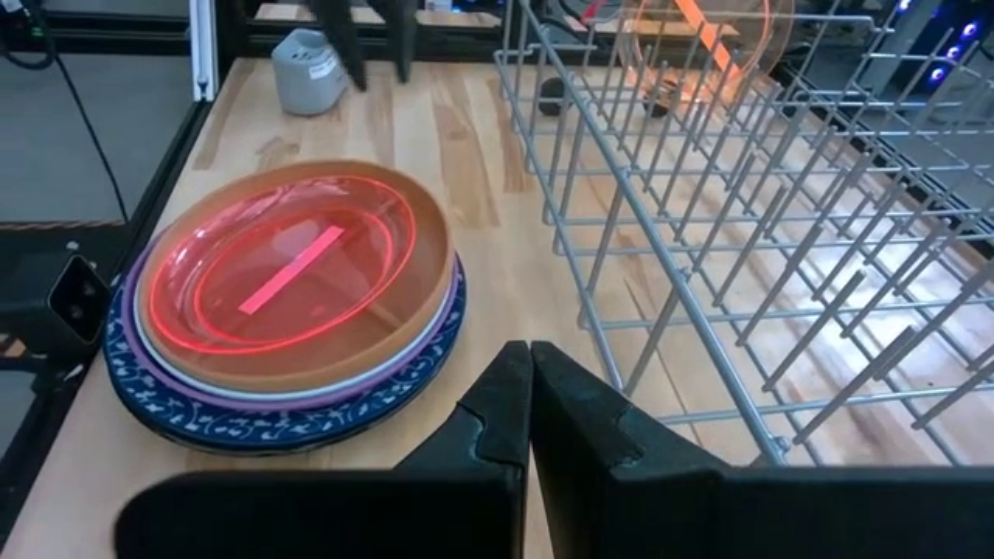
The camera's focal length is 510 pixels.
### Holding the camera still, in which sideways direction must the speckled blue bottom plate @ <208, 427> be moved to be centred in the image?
right

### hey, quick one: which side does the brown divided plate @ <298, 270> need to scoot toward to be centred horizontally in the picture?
right

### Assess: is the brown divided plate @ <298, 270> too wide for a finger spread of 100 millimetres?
yes

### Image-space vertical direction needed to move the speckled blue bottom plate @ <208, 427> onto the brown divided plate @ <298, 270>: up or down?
up

